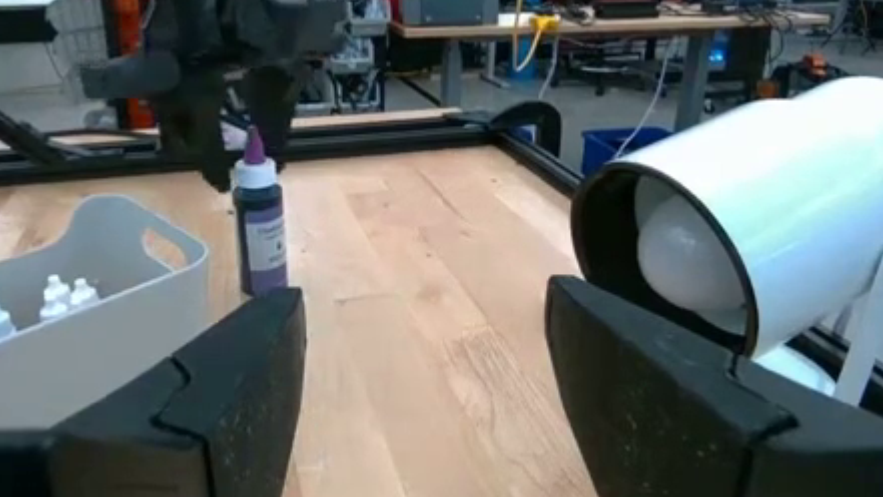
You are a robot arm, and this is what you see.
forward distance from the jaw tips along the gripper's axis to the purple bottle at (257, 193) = 12 in
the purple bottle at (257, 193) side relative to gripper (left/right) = left
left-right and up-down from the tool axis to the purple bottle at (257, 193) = left: 3 in, then down: 4 in
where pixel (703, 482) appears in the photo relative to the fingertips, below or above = below
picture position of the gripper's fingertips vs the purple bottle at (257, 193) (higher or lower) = lower
